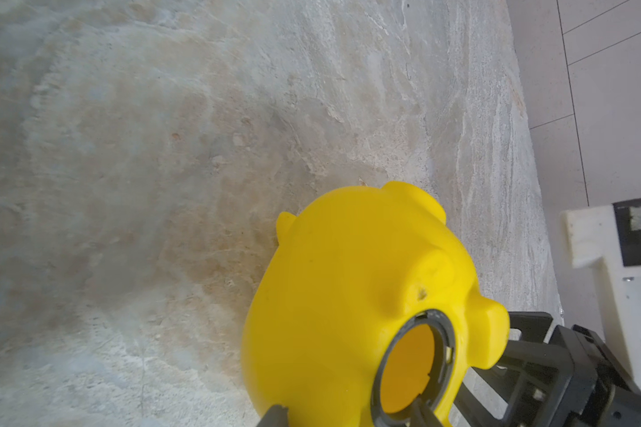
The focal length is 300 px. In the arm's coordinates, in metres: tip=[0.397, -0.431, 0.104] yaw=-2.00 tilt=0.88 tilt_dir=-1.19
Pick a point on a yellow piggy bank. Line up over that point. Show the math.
Yellow piggy bank: at (344, 287)
Spot straight below the gripper: (351, 413)
Offset right in the picture: about -0.006 m
Offset up in the picture: about 0.038 m
Picture right, in the arm's axes = (cos(yaw), sin(yaw)) = (cos(-2.00), sin(-2.00)) = (-0.416, -0.909)
Picture up, in the arm's axes = (-sin(yaw), cos(yaw)) = (0.909, -0.416)
Move = offset right * picture right + offset up * picture up = -0.006 * (-0.416, -0.909) + 0.038 * (0.909, -0.416) = (0.037, -0.010) m
Target = tip + move = (0.397, -0.431) + (0.037, -0.010) = (0.434, -0.441) m
Length of the move = sqrt(0.037^2 + (-0.010)^2) = 0.038 m
Lined up already (within 0.02 m)? 0.038 >= 0.02, so no
